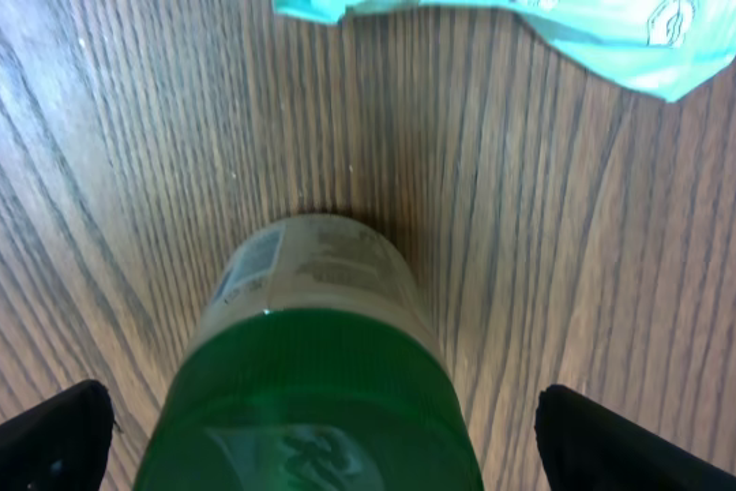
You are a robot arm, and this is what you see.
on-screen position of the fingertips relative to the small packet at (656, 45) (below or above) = below
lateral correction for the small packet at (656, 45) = right
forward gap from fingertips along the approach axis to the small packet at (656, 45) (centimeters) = 6.6
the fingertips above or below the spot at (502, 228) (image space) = below
